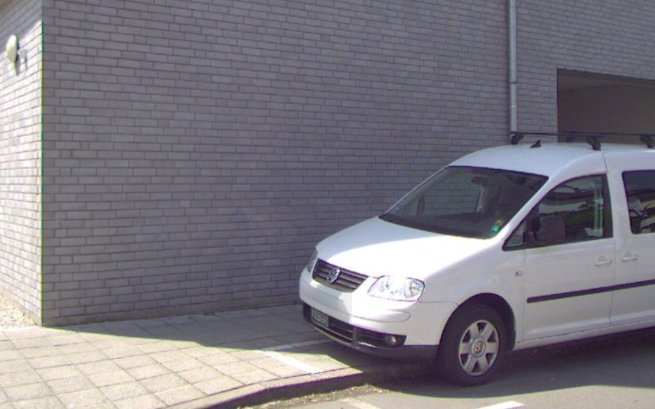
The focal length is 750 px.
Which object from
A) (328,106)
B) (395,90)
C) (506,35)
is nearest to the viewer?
(328,106)

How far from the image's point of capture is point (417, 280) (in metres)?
5.56

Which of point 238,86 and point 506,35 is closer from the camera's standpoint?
point 238,86

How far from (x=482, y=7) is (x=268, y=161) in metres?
3.98

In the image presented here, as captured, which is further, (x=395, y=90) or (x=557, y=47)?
(x=557, y=47)

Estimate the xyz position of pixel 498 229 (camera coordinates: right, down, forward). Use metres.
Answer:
(1.34, 0.19, 5.98)

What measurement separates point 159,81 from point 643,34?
8.67 meters

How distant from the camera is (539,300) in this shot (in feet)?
20.2

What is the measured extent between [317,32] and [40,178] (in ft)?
11.6

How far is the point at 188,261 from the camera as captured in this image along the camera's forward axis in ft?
25.7

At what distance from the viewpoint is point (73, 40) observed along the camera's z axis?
7012mm

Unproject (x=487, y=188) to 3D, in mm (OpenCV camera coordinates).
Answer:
(1627, -158, 7744)

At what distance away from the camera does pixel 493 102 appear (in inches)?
413

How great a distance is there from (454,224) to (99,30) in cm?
391

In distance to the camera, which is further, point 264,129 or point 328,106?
point 328,106

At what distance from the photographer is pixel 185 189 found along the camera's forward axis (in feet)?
25.6

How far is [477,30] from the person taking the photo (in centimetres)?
1026

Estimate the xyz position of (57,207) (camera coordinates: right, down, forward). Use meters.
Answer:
(-2.55, 0.03, 7.02)

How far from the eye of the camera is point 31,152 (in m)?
6.92

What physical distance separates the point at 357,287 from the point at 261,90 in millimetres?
3254

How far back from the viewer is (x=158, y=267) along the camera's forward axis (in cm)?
763

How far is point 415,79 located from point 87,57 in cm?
424

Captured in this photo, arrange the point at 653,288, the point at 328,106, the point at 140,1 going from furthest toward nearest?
the point at 328,106, the point at 140,1, the point at 653,288
